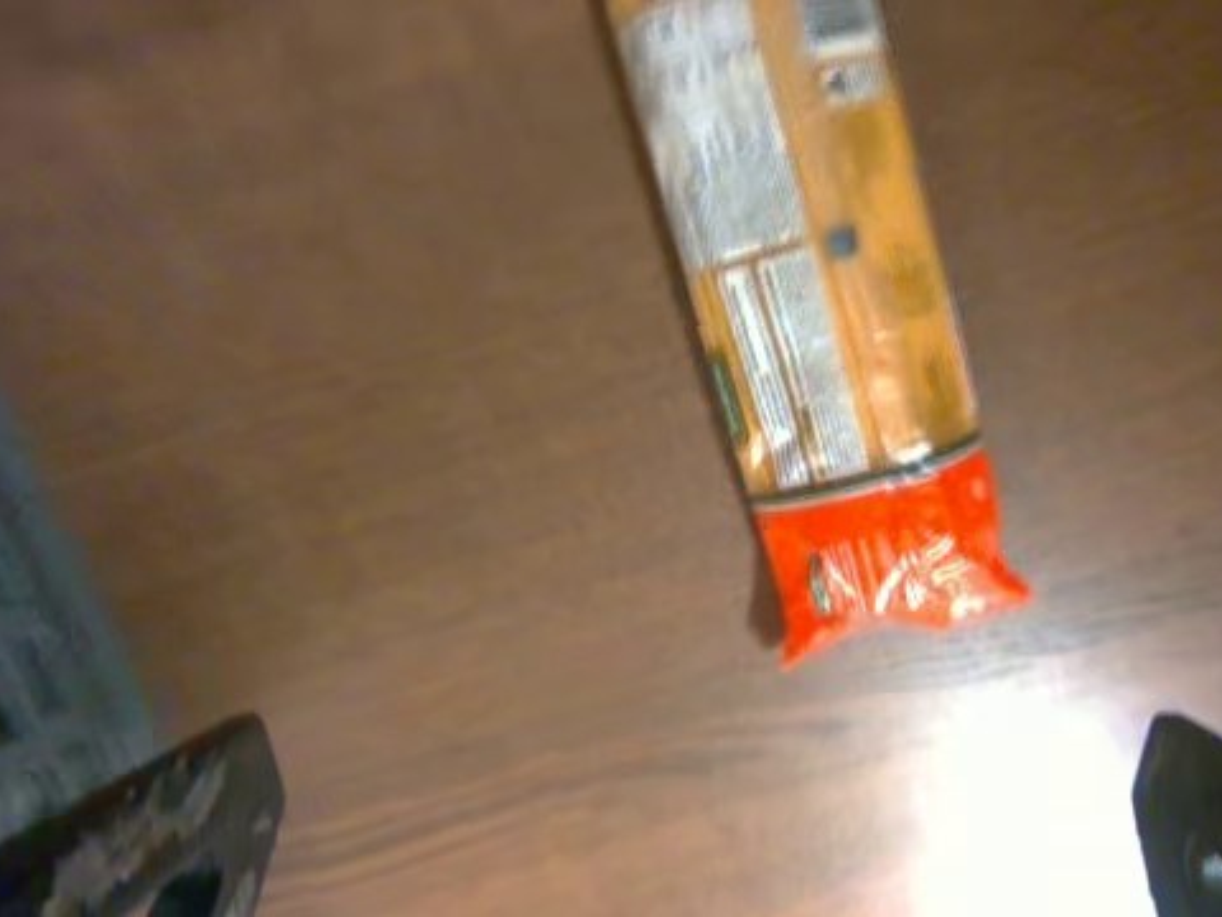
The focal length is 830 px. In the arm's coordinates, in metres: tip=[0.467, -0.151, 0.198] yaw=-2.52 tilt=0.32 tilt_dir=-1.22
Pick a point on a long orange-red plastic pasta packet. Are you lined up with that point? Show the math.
Long orange-red plastic pasta packet: at (798, 281)
Going straight down, the gripper lands at: (668, 483)
Error right in the picture ≈ 0.040 m
Error up in the picture ≈ 0.070 m
Picture right, in the arm's axes = (cos(yaw), sin(yaw)) = (cos(-2.52), sin(-2.52)) = (-0.813, -0.582)
Picture up, in the arm's axes = (-sin(yaw), cos(yaw)) = (0.582, -0.813)
Move = error right × picture right + error up × picture up = 0.040 × (-0.813, -0.582) + 0.070 × (0.582, -0.813) = (0.008, -0.080) m
Goal = tip + move = (0.467, -0.151) + (0.008, -0.080) = (0.475, -0.231) m
Distance to move = √(0.008² + (-0.080)²) = 0.080 m
Lined up (within 0.02 m)? 0.080 ≥ 0.02, so no
